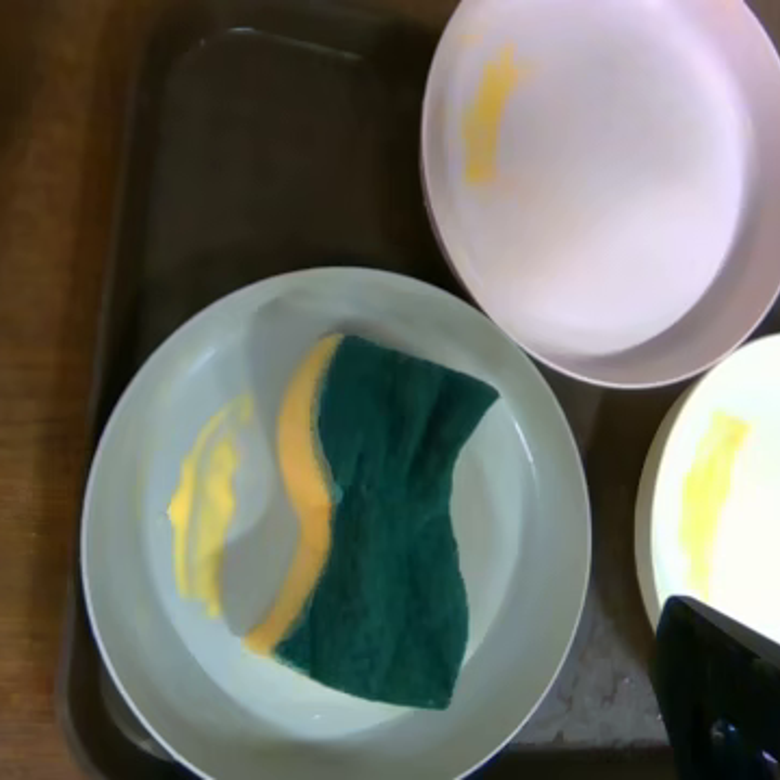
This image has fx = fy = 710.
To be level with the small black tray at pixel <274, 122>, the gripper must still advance 0.23 m.
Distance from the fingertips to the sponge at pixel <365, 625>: 0.13 m.
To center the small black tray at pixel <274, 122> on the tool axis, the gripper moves 0.01 m left and 0.05 m up.
